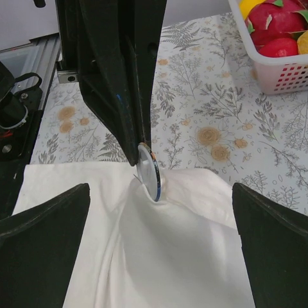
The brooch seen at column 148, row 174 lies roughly 25 mm from the fingertips.
